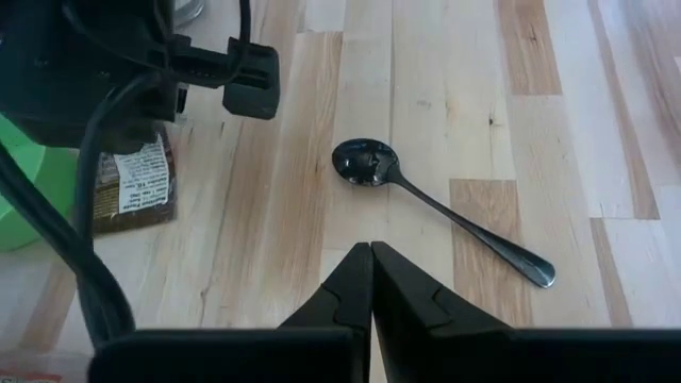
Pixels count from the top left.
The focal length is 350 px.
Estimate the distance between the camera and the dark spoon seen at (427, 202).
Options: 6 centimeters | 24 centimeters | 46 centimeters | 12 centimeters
24 centimeters
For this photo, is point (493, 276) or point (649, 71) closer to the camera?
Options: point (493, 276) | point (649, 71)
point (493, 276)
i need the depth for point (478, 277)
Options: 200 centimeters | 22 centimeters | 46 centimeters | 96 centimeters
22 centimeters
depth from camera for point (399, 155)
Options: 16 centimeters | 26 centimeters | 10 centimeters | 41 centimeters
26 centimeters
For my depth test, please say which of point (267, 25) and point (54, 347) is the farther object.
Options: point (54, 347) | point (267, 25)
point (267, 25)
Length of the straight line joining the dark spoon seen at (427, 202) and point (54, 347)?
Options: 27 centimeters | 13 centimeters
27 centimeters
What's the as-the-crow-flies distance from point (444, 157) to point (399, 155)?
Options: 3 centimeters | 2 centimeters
3 centimeters
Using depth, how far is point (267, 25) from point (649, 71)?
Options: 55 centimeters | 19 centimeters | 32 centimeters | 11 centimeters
32 centimeters
